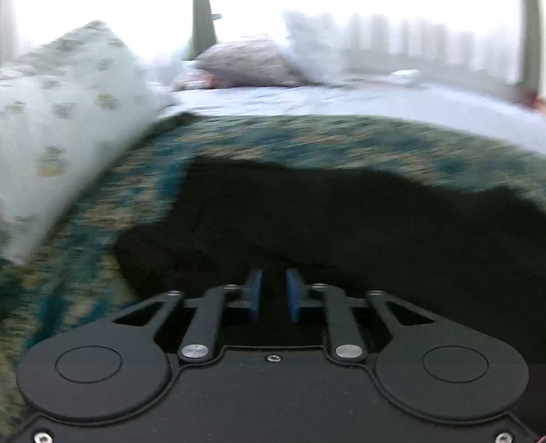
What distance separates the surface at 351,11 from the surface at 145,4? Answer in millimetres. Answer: 1194 mm
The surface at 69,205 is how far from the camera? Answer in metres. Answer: 0.266 m
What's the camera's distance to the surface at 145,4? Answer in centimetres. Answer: 98.0 cm
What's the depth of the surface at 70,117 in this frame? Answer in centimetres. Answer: 27.0 cm
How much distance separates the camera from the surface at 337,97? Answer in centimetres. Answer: 67.5 cm
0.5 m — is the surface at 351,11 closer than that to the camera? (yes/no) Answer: no
